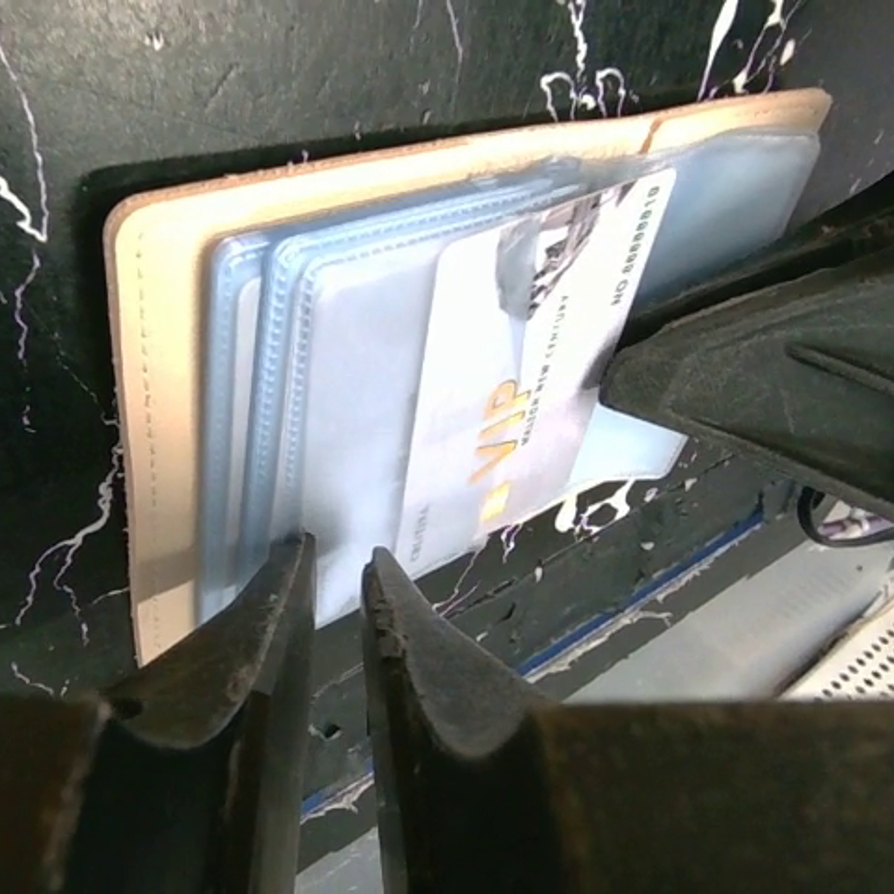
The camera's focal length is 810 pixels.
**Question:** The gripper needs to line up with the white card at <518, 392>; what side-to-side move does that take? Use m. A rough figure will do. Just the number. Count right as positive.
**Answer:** 0.04

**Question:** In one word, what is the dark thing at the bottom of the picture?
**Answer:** Gripper

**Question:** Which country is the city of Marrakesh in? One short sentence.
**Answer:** Marrakesh is in Morocco.

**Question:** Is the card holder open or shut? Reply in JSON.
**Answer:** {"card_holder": "open"}

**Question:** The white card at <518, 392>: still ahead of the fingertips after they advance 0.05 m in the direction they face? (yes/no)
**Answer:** no

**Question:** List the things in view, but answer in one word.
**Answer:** Cardholder

